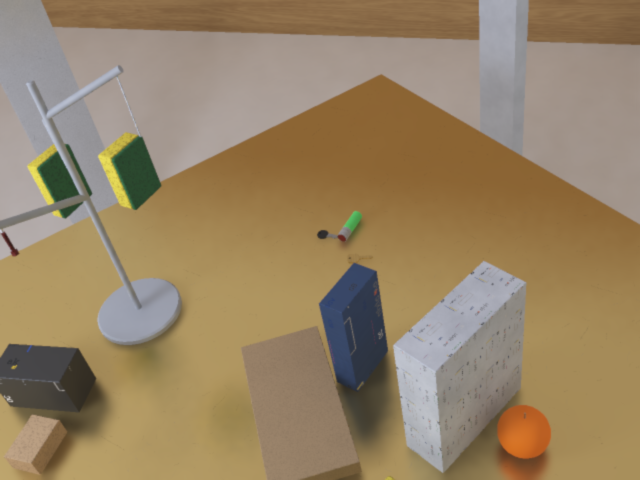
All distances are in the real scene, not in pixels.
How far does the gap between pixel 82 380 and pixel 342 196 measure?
57.4cm

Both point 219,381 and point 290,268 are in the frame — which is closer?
point 219,381

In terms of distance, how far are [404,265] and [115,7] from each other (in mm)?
2883

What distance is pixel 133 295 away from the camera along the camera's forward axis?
3.920 ft

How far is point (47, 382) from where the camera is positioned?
104.9 centimetres

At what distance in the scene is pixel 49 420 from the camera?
105.1 cm

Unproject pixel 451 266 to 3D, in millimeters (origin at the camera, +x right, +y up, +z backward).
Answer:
(218, -44, -1197)

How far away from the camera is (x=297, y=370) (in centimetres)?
105.5

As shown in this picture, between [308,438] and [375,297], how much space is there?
21.0cm

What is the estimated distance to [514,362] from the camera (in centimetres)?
94.5

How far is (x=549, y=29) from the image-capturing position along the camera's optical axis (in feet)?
9.43

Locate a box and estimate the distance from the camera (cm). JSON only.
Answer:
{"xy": [354, 326], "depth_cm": 96.8}

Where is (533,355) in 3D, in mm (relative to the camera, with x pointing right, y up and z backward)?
(308, -167, -1042)

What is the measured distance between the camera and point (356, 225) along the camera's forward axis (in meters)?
1.30

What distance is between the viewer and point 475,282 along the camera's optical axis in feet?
2.87

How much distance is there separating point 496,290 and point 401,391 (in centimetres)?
16.8

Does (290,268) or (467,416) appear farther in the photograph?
(290,268)

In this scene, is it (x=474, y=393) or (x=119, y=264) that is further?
(x=119, y=264)
